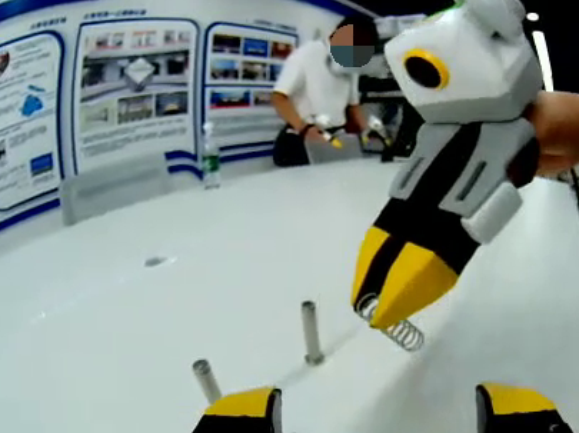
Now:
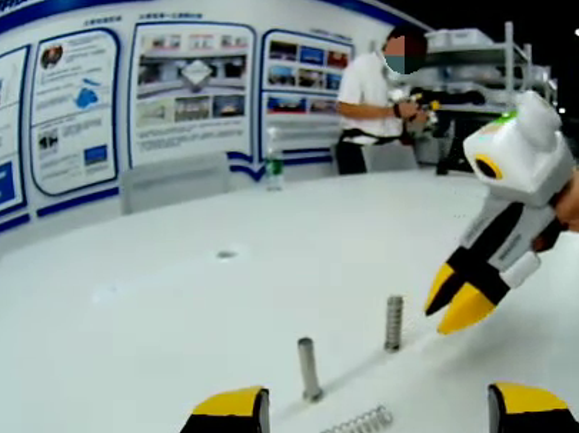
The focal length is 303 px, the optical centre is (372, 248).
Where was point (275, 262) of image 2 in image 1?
[204, 265]
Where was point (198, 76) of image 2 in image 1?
[140, 75]
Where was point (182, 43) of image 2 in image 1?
[125, 41]
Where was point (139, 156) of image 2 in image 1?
[84, 162]
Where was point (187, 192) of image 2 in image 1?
[128, 196]
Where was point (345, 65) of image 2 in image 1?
[288, 54]
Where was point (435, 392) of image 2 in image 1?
[367, 405]
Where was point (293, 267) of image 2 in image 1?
[222, 270]
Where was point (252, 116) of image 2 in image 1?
[195, 113]
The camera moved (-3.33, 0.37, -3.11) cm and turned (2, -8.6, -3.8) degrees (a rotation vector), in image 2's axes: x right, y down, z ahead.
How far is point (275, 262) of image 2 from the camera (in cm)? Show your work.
Match in image 1: (204, 265)
Lens distortion: too large to triangulate
Depth by eye ≈ 46.2 cm
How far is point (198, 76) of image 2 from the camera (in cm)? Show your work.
Match in image 1: (140, 75)
Lens distortion: too large to triangulate
Depth by eye ≈ 163.1 cm
